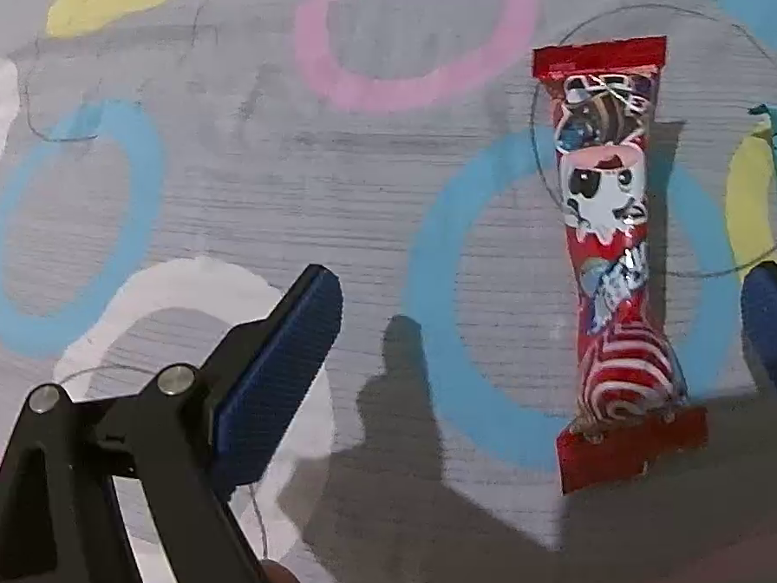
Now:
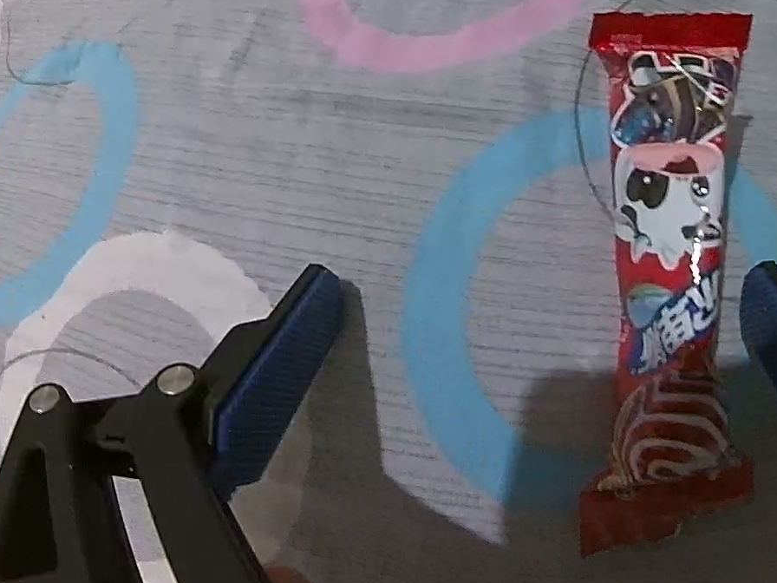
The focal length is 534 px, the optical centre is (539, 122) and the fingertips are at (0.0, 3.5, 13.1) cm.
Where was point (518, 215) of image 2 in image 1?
[491, 219]
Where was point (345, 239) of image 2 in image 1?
[352, 250]
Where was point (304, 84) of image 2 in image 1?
[306, 127]
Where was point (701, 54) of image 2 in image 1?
[622, 73]
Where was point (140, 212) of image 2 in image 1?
[173, 243]
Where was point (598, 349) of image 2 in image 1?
[564, 319]
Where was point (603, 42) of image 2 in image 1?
[544, 72]
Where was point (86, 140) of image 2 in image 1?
[116, 186]
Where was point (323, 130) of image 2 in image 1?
[325, 164]
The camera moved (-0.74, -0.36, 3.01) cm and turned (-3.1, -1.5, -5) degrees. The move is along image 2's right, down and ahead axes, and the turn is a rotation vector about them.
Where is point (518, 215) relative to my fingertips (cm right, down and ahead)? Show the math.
Match in image 1: (491, 219)
Lens distortion: small
Corrected for the turn = (491, 219) rotated by (3.1, 1.5, 5) degrees = (498, 185)
Parallax in y = 185 − 215 = -30 px
Pixels from centre = 185 − 122 = 63 px
Depth = (focal length × move down − pixels from centre × move ahead) ÷ parallax = (534 × (-0.36) − 63 × 3.01) ÷ (-30) = (-192.24 − 189.63) ÷ (-30) = -381.87 ÷ (-30) = 12.7 cm
Right of the camera = (x − centre x) × depth ÷ focal length = (518 − 539) × 12.7 ÷ 534 = -0.5 cm
Down from the camera = (y − centre y) × depth ÷ focal length = (215 − 122) × 12.7 ÷ 534 = 2.2 cm
Offset = (right, down, depth) − fingertips = (-0.5, 2.2, 12.7) − (0.0, 3.5, 13.1) = (-0.5, -1.3, -0.4) cm
Between the fingers? maybe
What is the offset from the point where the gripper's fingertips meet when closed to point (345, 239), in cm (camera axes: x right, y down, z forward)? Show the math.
Match in image 1: (352, 250)
Lens distortion: small
Corrected for the turn = (352, 250) rotated by (3.1, 1.5, 5) degrees = (360, 203)
Parallax in y = 203 − 239 = -36 px
Pixels from centre = 203 − 122 = 81 px
Depth = (focal length × move down − pixels from centre × move ahead) ÷ parallax = (534 × (-0.36) − 81 × 3.01) ÷ (-36) = (-192.24 − 243.81) ÷ (-36) = -436.05 ÷ (-36) = 12.1 cm
Right of the camera ≈ -4.7 cm
Down from the camera ≈ 2.8 cm
Offset = (right, down, depth) − fingertips = (-4.7, 2.8, 12.1) − (0.0, 3.5, 13.1) = (-4.7, -0.7, -1.0) cm
Between the fingers? maybe
